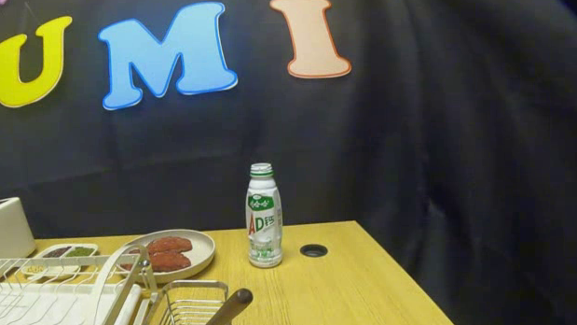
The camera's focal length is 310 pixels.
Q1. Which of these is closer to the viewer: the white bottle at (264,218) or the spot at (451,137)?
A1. The white bottle at (264,218).

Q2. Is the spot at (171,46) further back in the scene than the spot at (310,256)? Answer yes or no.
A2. Yes.

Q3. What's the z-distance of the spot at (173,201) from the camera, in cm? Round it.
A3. 70 cm.

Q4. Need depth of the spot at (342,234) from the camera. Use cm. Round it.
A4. 65 cm.

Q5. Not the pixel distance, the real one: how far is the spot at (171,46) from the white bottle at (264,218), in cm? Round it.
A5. 52 cm.

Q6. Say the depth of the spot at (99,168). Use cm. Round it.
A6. 66 cm.

